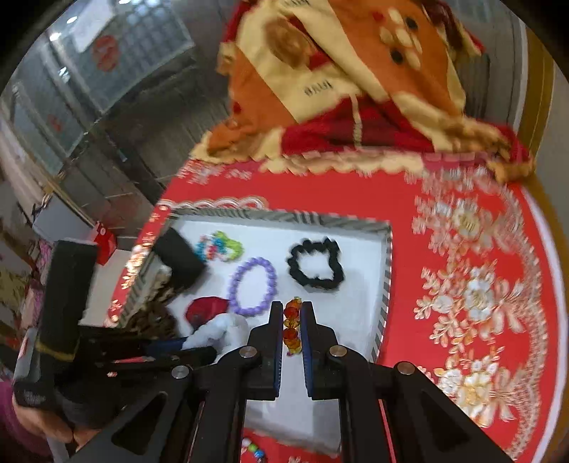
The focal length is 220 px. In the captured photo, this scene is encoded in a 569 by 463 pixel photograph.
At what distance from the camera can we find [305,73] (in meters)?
0.333

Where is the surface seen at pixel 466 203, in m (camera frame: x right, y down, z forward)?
(0.261, -0.071, 0.233)

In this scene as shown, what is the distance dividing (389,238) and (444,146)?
0.806ft

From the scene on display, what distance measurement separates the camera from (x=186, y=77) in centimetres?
48.3

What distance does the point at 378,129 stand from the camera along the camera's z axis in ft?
1.052

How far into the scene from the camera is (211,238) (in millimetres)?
313

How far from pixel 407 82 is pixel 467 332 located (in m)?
0.428

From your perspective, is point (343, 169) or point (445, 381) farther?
point (343, 169)

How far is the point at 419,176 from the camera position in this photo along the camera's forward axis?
0.913 ft

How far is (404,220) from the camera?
251mm

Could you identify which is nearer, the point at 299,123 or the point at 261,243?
the point at 261,243

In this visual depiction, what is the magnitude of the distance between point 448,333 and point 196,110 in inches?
34.63

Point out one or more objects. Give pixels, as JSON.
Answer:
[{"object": "amber bead bracelet", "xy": [292, 326]}]

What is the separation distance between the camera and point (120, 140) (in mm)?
754

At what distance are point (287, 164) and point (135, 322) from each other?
1.148ft

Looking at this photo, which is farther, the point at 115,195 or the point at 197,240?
the point at 115,195

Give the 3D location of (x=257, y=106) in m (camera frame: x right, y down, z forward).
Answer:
(-0.062, -0.304, 0.381)

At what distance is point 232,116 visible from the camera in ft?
1.389
